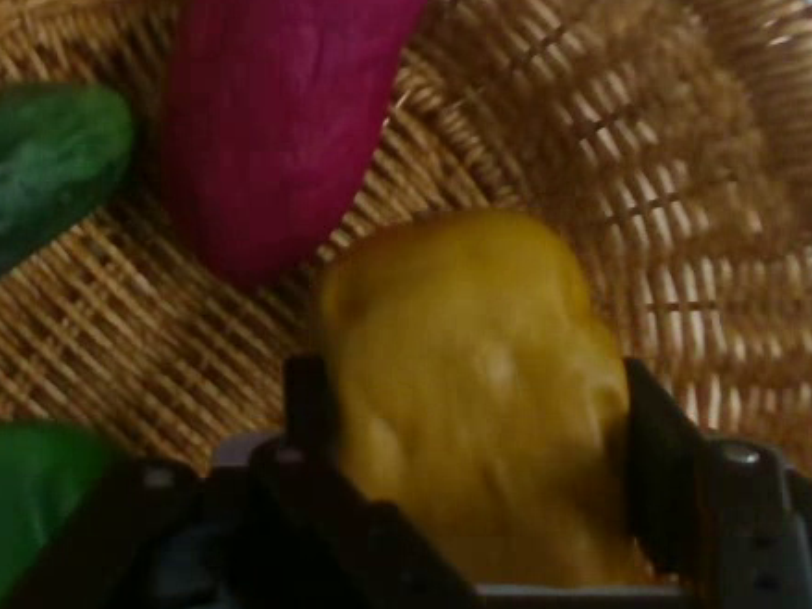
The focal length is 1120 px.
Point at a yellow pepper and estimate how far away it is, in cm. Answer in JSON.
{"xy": [481, 395], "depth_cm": 16.1}
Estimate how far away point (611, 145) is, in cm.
24.1
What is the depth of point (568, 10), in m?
0.234
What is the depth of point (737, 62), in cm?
21.3
